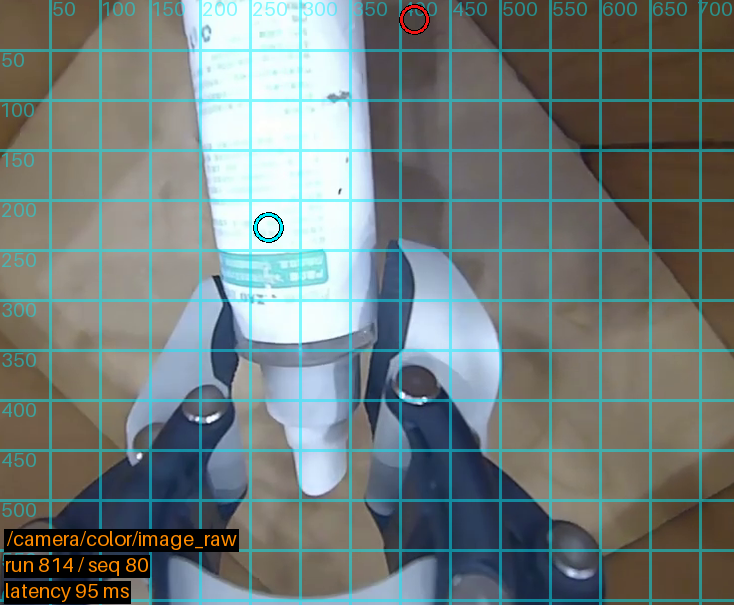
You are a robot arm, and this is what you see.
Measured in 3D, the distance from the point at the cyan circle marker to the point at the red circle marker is 104mm.
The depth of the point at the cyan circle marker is 93mm.
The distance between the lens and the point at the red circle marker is 151mm.
